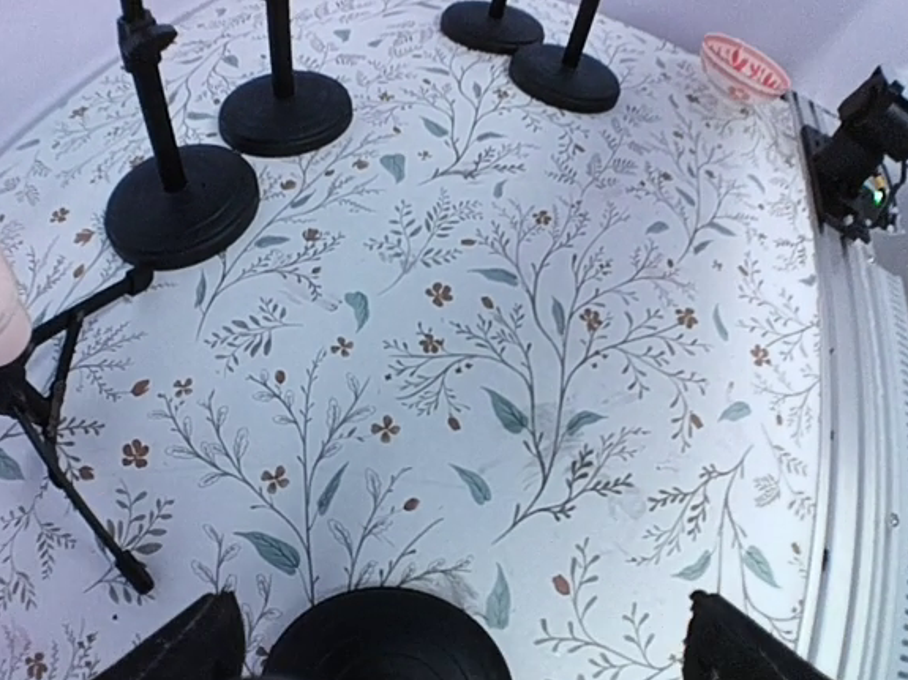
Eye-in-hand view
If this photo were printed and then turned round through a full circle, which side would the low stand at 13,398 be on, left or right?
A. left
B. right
A
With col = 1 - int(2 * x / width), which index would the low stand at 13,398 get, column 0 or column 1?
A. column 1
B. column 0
A
